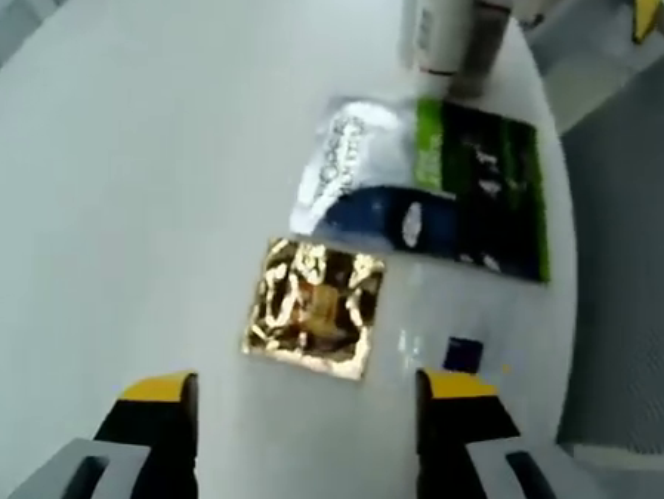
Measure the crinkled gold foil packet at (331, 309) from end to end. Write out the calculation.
Real size ≈ 6.2 cm
Edge pixels: (256, 291), (373, 320)
Size in the image = √((373 - 256)² + (320 - 291)²) = 121 px
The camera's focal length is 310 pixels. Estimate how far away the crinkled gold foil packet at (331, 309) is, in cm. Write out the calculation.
Distance from the camera = focal length · real size / size in the image = 310 · 6.2 / 121 = 15.9 cm
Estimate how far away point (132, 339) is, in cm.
16.1
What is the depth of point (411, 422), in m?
0.128
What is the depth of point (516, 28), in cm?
22.7
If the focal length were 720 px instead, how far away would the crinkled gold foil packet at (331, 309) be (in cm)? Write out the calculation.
Distance from the camera = focal length · real size / size in the image = 720 · 6.2 / 121 = 36.9 cm
